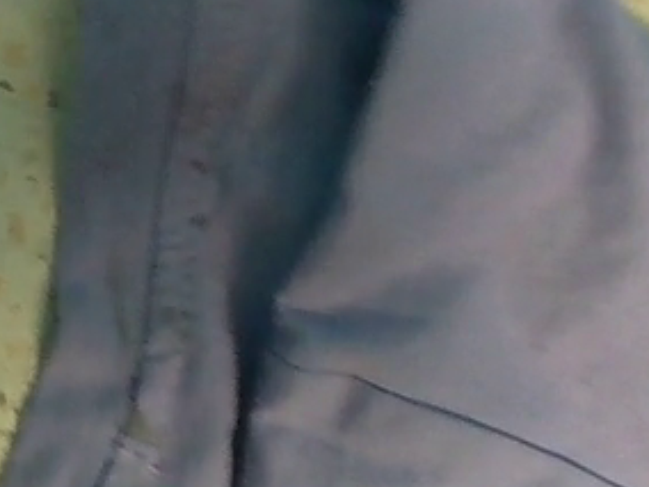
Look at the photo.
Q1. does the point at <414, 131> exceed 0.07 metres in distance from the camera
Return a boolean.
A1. true

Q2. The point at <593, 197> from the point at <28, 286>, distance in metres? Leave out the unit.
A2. 0.091

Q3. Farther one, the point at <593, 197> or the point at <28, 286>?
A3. point at <593, 197>

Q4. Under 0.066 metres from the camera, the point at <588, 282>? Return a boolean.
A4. false

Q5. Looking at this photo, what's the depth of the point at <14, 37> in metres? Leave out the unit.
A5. 0.129

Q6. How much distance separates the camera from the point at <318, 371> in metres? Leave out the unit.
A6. 0.140

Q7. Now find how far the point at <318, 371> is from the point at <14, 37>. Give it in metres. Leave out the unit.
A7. 0.069

